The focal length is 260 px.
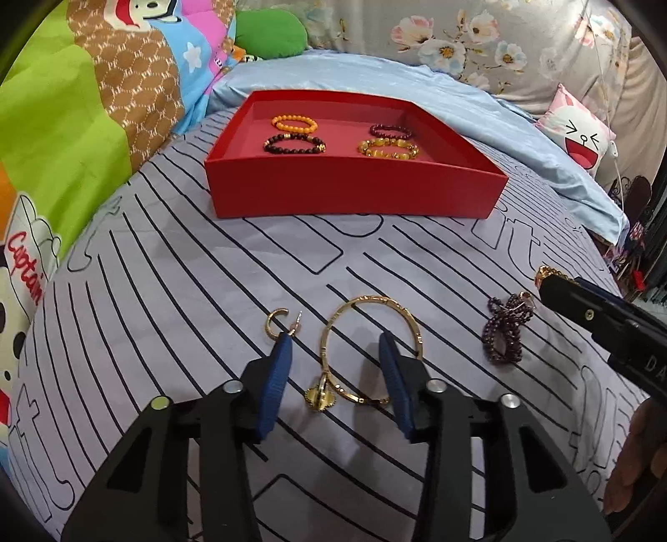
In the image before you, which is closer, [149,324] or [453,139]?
[149,324]

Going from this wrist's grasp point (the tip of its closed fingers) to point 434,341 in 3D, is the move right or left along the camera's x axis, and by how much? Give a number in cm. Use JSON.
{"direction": "right", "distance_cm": 5.8}

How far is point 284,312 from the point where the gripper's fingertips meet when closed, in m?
0.030

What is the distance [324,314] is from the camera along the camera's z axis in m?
0.140

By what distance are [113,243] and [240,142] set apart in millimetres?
167

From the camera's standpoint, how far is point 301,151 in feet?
0.807

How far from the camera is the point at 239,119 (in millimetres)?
223

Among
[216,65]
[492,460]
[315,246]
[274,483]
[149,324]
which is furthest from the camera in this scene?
[216,65]

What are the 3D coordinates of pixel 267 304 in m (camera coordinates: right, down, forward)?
(-0.037, 0.019, 0.140)

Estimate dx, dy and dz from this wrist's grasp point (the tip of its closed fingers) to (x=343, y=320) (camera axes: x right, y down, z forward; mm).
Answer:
(6, -8, 9)

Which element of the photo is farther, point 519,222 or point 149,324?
point 519,222

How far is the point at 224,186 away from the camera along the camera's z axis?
0.500 ft

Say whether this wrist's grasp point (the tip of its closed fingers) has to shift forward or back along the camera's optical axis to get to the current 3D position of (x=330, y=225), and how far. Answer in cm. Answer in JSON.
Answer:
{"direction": "forward", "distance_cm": 5.2}

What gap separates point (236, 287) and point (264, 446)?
0.090 meters

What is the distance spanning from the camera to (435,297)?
155 mm

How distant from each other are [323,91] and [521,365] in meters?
0.388

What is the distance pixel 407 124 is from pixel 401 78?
0.438m

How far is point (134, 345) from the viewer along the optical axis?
0.110 meters

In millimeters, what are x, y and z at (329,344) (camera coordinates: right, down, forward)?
(-2, 38, 130)

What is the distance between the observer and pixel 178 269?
0.145m

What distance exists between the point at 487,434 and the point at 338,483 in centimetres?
6.8

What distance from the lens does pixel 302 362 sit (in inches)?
4.82

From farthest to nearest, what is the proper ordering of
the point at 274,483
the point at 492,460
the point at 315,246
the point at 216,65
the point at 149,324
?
the point at 216,65 → the point at 315,246 → the point at 149,324 → the point at 274,483 → the point at 492,460

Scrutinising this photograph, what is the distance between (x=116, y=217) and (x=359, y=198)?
21.5 centimetres

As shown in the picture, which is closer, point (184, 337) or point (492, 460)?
point (492, 460)

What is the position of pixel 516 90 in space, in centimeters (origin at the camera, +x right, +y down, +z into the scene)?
(89.5, -88.2, 77.1)

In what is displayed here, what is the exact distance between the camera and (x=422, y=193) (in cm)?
18.2
